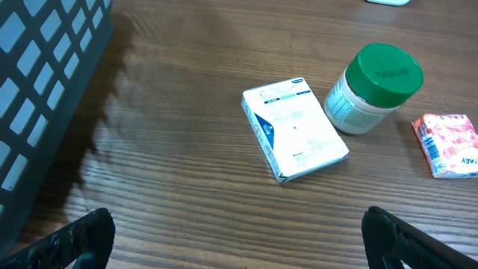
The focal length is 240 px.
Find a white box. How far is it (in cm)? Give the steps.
Pixel: (302, 145)
Opposite edges: (274, 83), (315, 170)
Apparent size = √((315 - 274)² + (170 - 83)²) = 96 px
Actual size ≈ 11.0 cm
Depth = focal length · actual size / apparent size = 240 · 11.0 / 96 = 27.5 cm
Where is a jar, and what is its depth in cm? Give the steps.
Pixel: (382, 78)
Opposite edges: (350, 64), (390, 111)
Apparent size = √((390 - 350)² + (111 - 64)²) = 62 px
Actual size ≈ 6.3 cm
Depth = focal length · actual size / apparent size = 240 · 6.3 / 62 = 24.4 cm
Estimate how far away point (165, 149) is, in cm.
26.0
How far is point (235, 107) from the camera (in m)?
0.296
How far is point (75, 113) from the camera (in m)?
0.269
